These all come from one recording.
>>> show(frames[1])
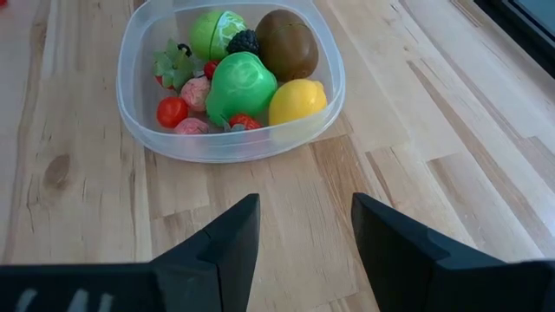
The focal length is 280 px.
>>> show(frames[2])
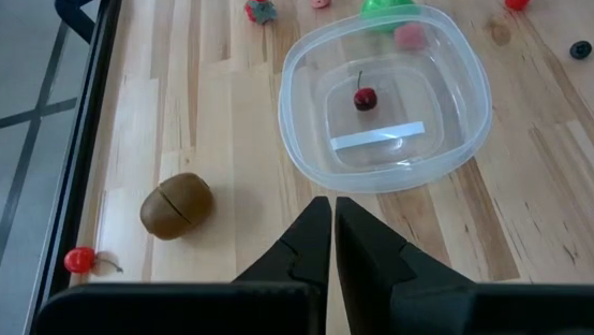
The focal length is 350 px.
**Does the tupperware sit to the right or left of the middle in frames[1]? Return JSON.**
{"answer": "left"}

